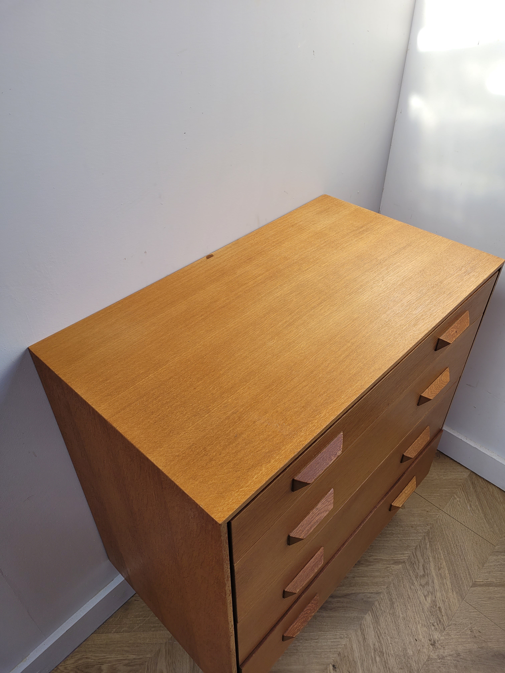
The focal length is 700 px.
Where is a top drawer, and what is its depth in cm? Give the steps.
Pixel: (352, 423)
Opposite edges: (233, 542), (495, 279)
Size in the image = √((495 - 233)² + (542 - 279)²) = 371 px
Real size ≈ 61.3 cm
Depth = focal length · real size / size in the image = 700 · 61.3 / 371 = 115.7 cm
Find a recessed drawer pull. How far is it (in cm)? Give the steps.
Pixel: (319, 464)
Opposite edges: (293, 490), (343, 433)
Size in the image = √((343 - 293)² + (490 - 433)²) = 76 px
Real size ≈ 11.8 cm
Depth = focal length · real size / size in the image = 700 · 11.8 / 76 = 108.7 cm
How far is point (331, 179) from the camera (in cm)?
164.9
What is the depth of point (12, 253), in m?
1.117
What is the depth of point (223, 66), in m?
1.261
